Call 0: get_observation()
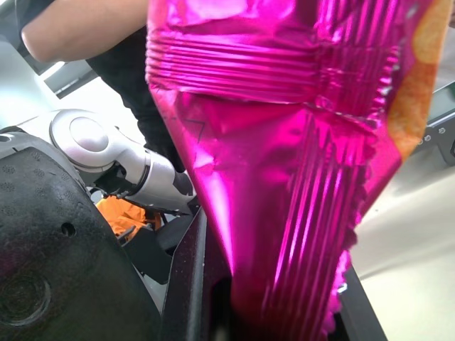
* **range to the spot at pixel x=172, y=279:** 6 centimetres
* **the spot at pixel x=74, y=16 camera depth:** 40 centimetres
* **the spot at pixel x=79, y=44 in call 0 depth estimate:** 42 centimetres
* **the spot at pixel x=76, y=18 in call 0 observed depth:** 40 centimetres
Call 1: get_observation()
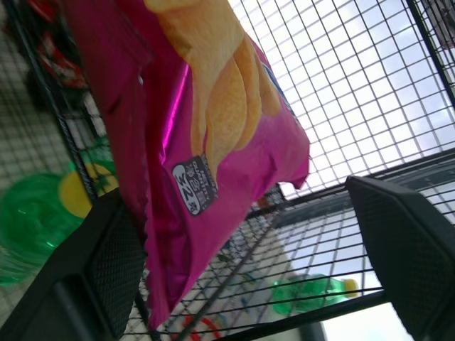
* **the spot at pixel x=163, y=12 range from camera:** 7 centimetres
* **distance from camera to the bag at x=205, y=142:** 8 centimetres
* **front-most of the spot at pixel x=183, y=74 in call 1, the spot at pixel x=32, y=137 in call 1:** The spot at pixel x=183, y=74 in call 1
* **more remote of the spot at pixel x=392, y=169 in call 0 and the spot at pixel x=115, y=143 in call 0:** The spot at pixel x=115, y=143 in call 0
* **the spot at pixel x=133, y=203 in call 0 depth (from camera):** 32 centimetres
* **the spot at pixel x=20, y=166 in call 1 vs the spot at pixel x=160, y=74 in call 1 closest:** The spot at pixel x=160, y=74 in call 1
